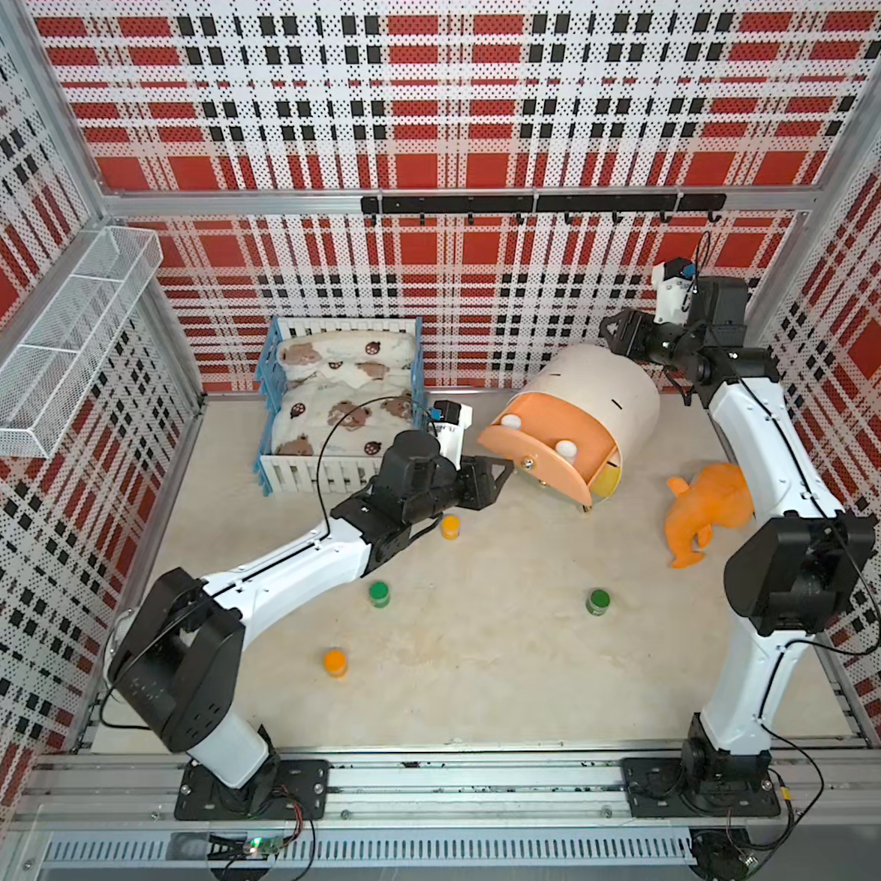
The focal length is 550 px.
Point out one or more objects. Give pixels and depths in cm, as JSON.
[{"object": "green paint can", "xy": [379, 593], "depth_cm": 90.1}, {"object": "black hook rail", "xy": [517, 204], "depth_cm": 89.8}, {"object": "orange paint can", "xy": [334, 663], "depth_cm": 83.4}]
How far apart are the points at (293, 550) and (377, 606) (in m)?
0.408
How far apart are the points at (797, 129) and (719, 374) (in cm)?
51.8
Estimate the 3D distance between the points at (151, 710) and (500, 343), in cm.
94.9
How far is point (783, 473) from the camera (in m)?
0.543
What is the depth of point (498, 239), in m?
1.001
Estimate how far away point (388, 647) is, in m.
0.879
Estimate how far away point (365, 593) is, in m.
0.924
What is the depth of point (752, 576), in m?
0.543
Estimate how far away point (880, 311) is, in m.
0.819
